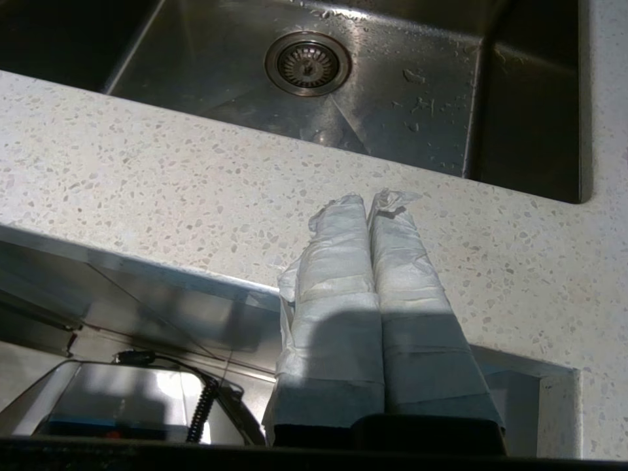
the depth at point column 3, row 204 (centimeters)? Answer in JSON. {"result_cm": 23.4}
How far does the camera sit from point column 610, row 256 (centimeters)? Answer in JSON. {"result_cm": 23.5}
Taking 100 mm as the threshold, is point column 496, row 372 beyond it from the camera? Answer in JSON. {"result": true}
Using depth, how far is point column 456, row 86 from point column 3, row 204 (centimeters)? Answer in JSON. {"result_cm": 50.8}
